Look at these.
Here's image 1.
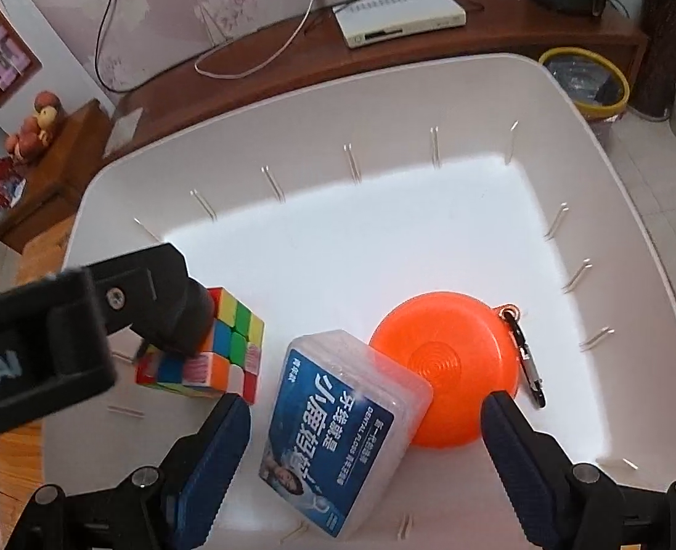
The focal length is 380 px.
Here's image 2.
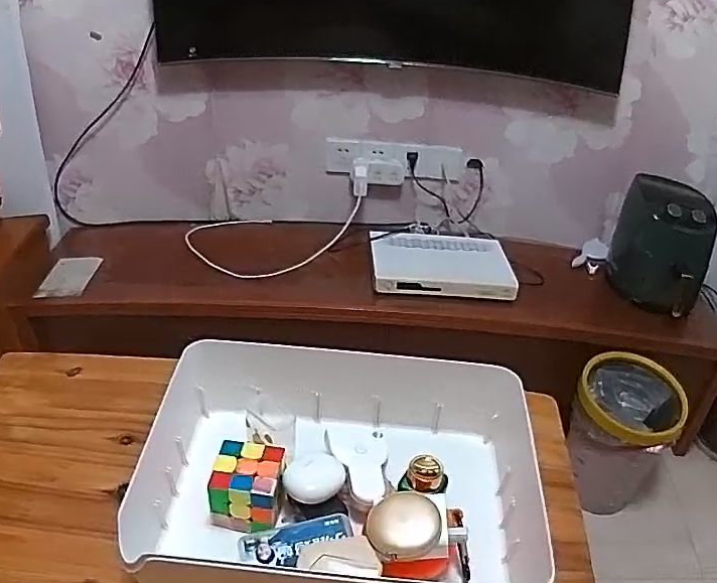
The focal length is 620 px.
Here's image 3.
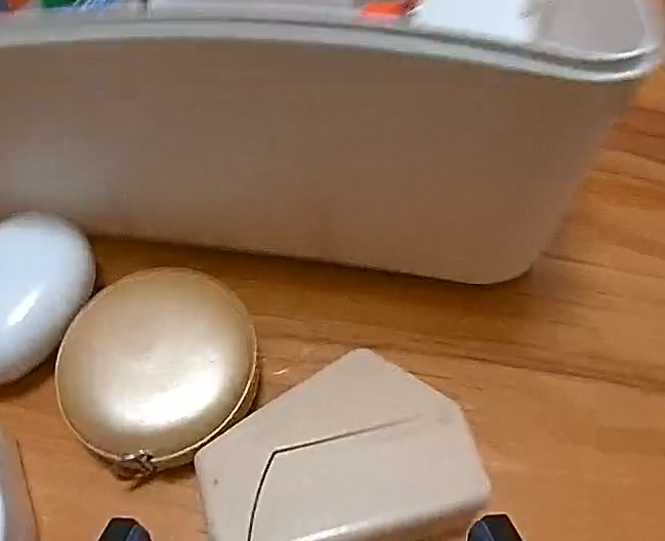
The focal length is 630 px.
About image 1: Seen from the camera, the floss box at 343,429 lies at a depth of 13.9 centimetres.
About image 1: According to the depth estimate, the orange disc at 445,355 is 16.2 centimetres from the camera.
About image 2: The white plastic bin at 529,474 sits 47.3 centimetres from the camera.
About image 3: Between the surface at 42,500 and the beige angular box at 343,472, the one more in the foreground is the beige angular box at 343,472.
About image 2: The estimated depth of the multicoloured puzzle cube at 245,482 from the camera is 46.5 centimetres.
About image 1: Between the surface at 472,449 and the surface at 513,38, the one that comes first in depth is the surface at 472,449.
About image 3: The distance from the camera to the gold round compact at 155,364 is 14.8 centimetres.
